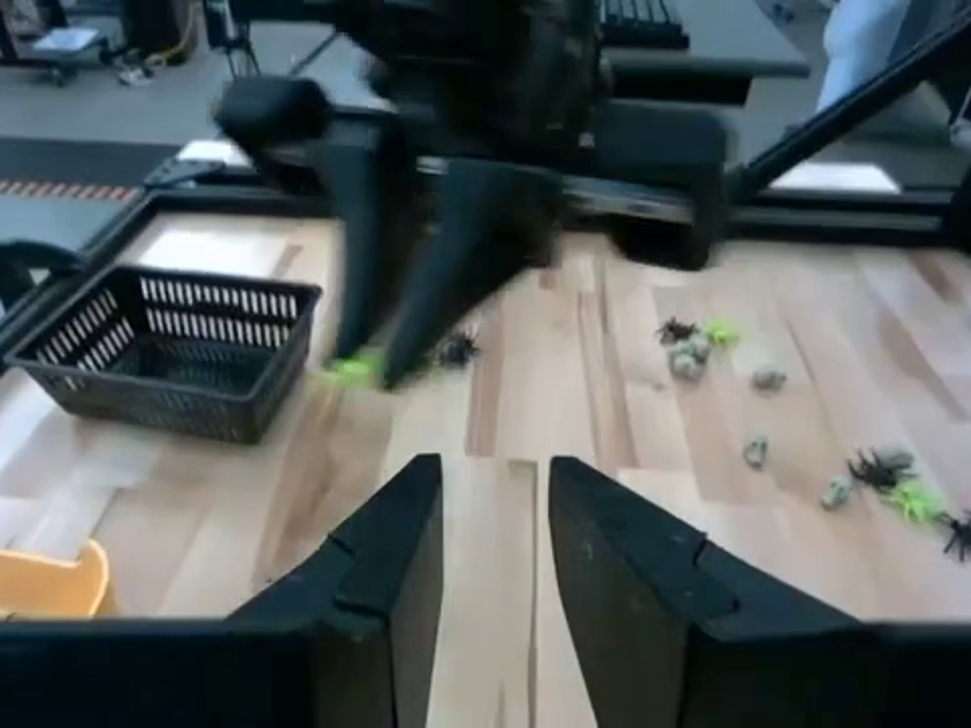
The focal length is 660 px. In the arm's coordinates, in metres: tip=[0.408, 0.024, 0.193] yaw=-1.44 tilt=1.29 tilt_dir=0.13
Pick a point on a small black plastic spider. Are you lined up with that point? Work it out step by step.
Small black plastic spider: at (969, 532)
Where the gripper would land if lowered vertically: below the picture
Offset right in the picture ≈ 0.260 m
Offset up in the picture ≈ 0.142 m
Picture right, in the arm's axes = (cos(yaw), sin(yaw)) = (cos(-1.44), sin(-1.44)) = (0.130, -0.991)
Picture up, in the arm's axes = (-sin(yaw), cos(yaw)) = (0.991, 0.130)
Move = offset right * picture right + offset up * picture up = 0.260 * (0.130, -0.991) + 0.142 * (0.991, 0.130) = (0.175, -0.239) m
Goal = tip + move = (0.408, 0.024) + (0.175, -0.239) = (0.583, -0.215) m
Length of the move = sqrt(0.175^2 + (-0.239)^2) = 0.296 m
Lined up (within 0.02 m)? 0.296 >= 0.02, so no
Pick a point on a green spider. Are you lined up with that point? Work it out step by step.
Green spider: at (921, 504)
Where the gripper would land if lowered vertically: below the picture
Offset right in the picture ≈ 0.246 m
Offset up in the picture ≈ 0.160 m
Picture right, in the arm's axes = (cos(yaw), sin(yaw)) = (cos(-1.44), sin(-1.44)) = (0.130, -0.991)
Picture up, in the arm's axes = (-sin(yaw), cos(yaw)) = (0.991, 0.130)
Move = offset right * picture right + offset up * picture up = 0.246 * (0.130, -0.991) + 0.160 * (0.991, 0.130) = (0.191, -0.223) m
Goal = tip + move = (0.408, 0.024) + (0.191, -0.223) = (0.599, -0.199) m
Length of the move = sqrt(0.191^2 + (-0.223)^2) = 0.294 m
Lined up (within 0.02 m)? 0.294 >= 0.02, so no
